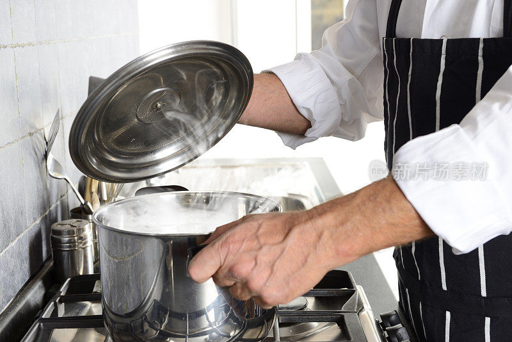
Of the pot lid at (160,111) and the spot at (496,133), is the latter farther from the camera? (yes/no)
no
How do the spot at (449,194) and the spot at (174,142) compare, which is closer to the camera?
spot at (449,194)
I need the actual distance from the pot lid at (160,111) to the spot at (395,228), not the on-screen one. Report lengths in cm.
38.0
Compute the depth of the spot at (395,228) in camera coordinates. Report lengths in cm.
83.3
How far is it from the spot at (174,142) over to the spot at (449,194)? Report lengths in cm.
42.9
